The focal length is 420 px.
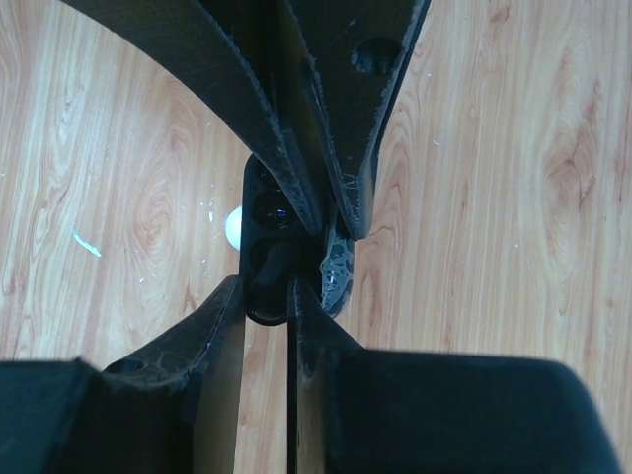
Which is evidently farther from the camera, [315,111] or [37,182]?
[37,182]

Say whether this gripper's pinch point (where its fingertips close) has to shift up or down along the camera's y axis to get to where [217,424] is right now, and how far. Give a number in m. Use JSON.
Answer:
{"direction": "down", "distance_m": 0.019}

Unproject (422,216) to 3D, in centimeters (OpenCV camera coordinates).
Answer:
(9.7, -1.9, 40.2)

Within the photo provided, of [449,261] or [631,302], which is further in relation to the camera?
[631,302]

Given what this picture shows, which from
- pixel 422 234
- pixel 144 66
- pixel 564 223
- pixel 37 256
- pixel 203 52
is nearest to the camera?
pixel 203 52

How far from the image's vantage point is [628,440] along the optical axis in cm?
43.9

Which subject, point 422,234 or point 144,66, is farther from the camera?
point 422,234

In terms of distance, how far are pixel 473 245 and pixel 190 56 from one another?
0.382 meters

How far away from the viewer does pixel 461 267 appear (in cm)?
40.8

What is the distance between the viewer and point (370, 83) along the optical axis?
76mm

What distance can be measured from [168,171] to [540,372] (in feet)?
1.169

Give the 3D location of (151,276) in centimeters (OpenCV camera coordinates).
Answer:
(-13.9, 3.3, 34.8)

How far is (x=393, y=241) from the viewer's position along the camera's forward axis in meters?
0.395

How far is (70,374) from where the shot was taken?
32mm

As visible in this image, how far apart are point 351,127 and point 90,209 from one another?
318mm

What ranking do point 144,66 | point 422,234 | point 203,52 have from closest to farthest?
point 203,52 < point 144,66 < point 422,234

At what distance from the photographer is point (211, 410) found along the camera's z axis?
0.073 m

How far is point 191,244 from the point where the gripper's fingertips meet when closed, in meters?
0.226

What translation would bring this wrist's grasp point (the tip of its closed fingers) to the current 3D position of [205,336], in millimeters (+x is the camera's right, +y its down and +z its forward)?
(-4, 4, -60)

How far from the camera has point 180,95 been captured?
1.173 ft

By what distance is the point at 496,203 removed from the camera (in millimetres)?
418

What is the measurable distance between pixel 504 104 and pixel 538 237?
0.436 feet

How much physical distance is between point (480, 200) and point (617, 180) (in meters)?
0.151

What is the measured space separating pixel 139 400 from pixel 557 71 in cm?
50.4

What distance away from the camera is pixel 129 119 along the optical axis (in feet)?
1.142

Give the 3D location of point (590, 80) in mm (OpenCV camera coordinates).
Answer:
(273, -157, 445)

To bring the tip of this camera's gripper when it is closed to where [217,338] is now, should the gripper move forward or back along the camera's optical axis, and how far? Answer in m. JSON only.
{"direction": "back", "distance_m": 0.061}
